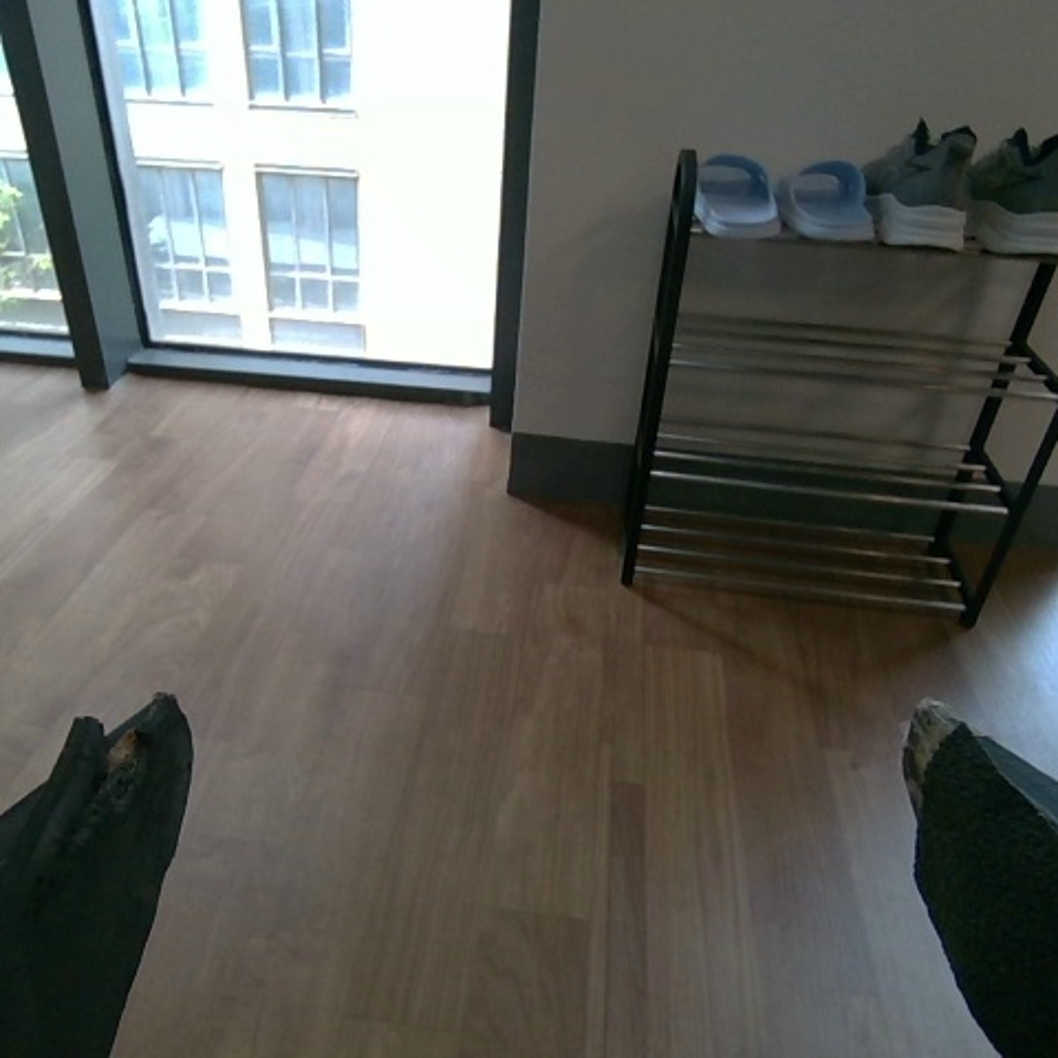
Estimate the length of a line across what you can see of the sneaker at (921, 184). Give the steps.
Real size ≈ 11.6 cm
Opposite edges: (865, 177), (966, 190)
Size in the image = √((966 − 865)² + (190 − 177)²) = 102 px
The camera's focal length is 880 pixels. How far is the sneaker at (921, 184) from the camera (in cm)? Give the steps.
Depth = focal length × real size ÷ size in the image = 880 × 11.6 ÷ 102 = 100.1 cm
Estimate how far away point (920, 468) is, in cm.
126.9
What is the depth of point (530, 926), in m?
0.807
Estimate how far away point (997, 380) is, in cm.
118.6
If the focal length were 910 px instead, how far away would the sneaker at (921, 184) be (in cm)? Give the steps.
Depth = focal length × real size ÷ size in the image = 910 × 11.6 ÷ 102 = 103.5 cm
